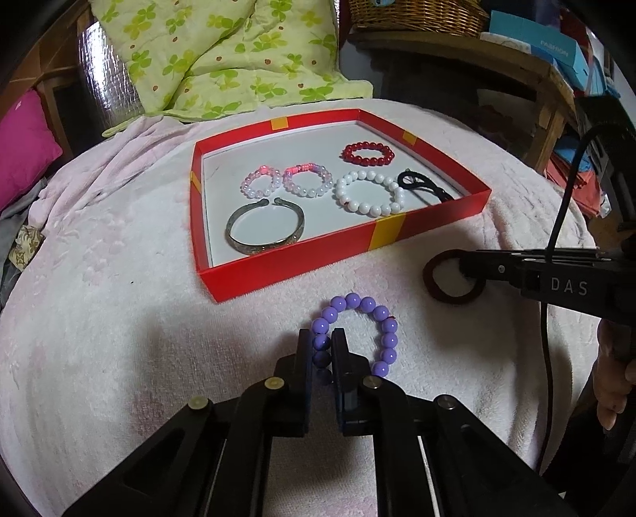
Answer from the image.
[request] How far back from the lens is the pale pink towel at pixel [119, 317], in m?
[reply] 0.149 m
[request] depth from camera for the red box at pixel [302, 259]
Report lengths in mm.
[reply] 153 mm
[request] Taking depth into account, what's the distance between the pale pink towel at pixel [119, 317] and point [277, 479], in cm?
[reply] 16.8 cm
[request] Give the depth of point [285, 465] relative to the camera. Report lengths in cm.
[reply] 9.5 cm
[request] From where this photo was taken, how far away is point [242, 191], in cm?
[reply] 22.5 cm
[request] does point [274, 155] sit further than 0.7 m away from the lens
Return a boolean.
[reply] false
